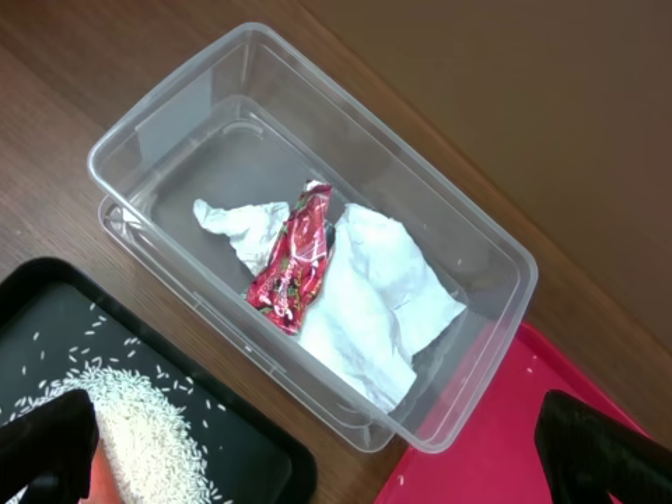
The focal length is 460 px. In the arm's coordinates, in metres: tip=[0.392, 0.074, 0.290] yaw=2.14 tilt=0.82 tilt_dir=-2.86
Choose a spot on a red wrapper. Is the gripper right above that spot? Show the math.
Red wrapper: at (300, 259)
Where the gripper would land: (207, 405)
Gap right in the image ≈ 0.062 m
Gap up in the image ≈ 0.118 m
Image right, in the arm's axes = (cos(yaw), sin(yaw)) = (cos(2.14), sin(2.14)) = (-0.539, 0.842)
Image up, in the arm's axes = (-sin(yaw), cos(yaw)) = (-0.842, -0.539)
Move = gap right · image right + gap up · image up = 0.062 · (-0.539, 0.842) + 0.118 · (-0.842, -0.539) = (-0.133, -0.011) m
New position = tip + move = (0.392, 0.074) + (-0.133, -0.011) = (0.259, 0.063) m
Distance to move = √((-0.133)² + (-0.011)²) = 0.133 m
Lined up (within 0.02 m)? 0.133 ≥ 0.02, so no
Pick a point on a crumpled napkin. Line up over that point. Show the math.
Crumpled napkin: at (384, 300)
Where the gripper would land: (207, 405)
Gap right in the image ≈ 0.146 m
Gap up in the image ≈ 0.093 m
Image right, in the arm's axes = (cos(yaw), sin(yaw)) = (cos(2.14), sin(2.14)) = (-0.539, 0.842)
Image up, in the arm's axes = (-sin(yaw), cos(yaw)) = (-0.842, -0.539)
Move = gap right · image right + gap up · image up = 0.146 · (-0.539, 0.842) + 0.093 · (-0.842, -0.539) = (-0.157, 0.073) m
New position = tip + move = (0.392, 0.074) + (-0.157, 0.073) = (0.235, 0.147) m
Distance to move = √((-0.157)² + 0.073²) = 0.173 m
Lined up already (within 0.02 m)? 0.173 ≥ 0.02, so no
